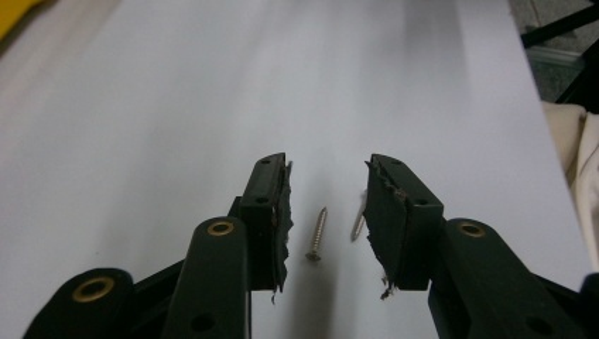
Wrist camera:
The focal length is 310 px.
[request] From the camera's point of view, is the spot at column 106, row 293 more than 13 cm away? Answer yes or no.
[reply] no
[request] What distance separates the spot at column 161, row 154 from the camera (cm)?
[reply] around 15.1 cm
[request] Tell me how far it is between the spot at column 414, row 84 and the spot at column 579, row 302. I need it in cm.
[reply] around 14.8 cm
[request] Range to the spot at column 579, row 302 (cm)?
[reply] around 5.9 cm
[request] Measure the spot at column 383, row 28 to the spot at column 106, row 293, straight line. I need it in cm.
[reply] around 21.2 cm
[request] Please determine how far apart the spot at column 433, row 110 and the spot at column 161, row 154 are. I need it in cm.
[reply] around 14.9 cm
